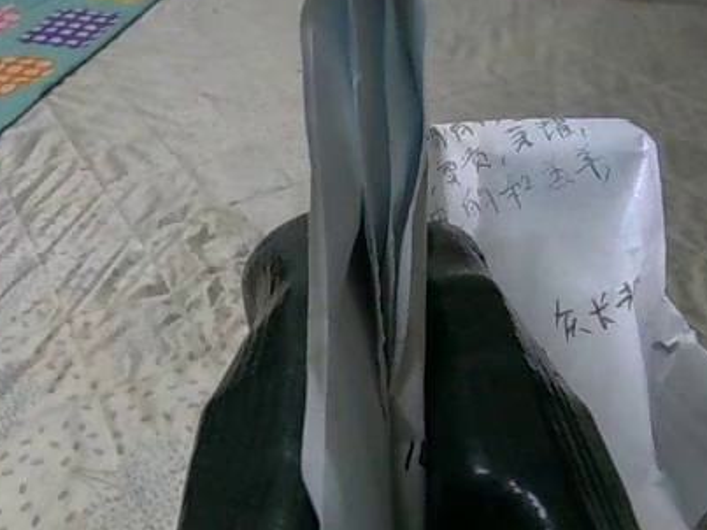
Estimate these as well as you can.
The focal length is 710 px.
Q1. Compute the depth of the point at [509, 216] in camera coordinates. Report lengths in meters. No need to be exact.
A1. 0.13 meters

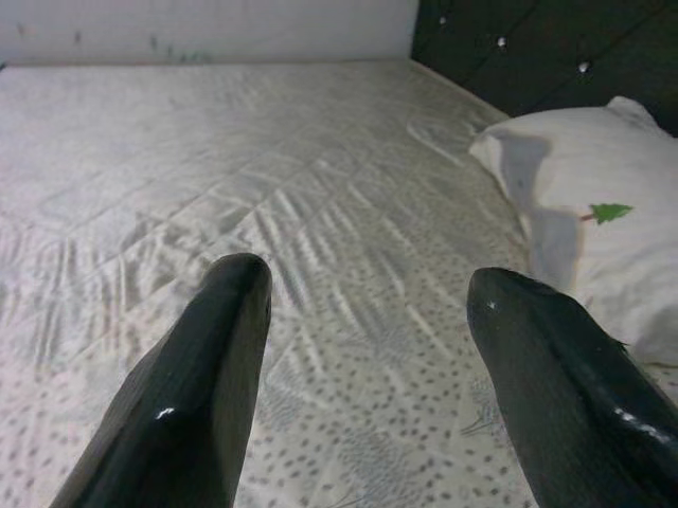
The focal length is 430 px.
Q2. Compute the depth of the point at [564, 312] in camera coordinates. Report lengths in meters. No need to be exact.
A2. 0.07 meters

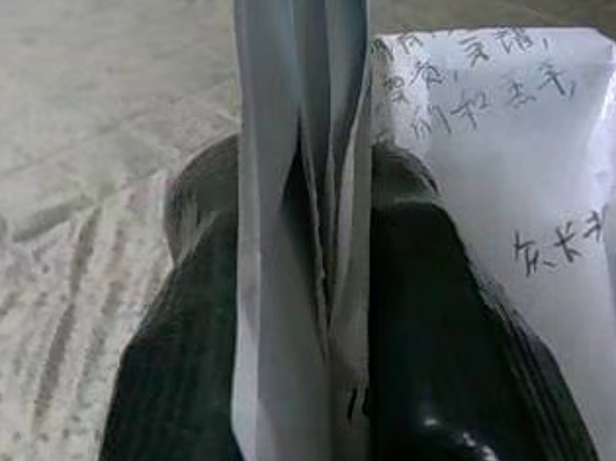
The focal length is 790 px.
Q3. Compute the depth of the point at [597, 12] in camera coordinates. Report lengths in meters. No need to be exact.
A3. 1.07 meters

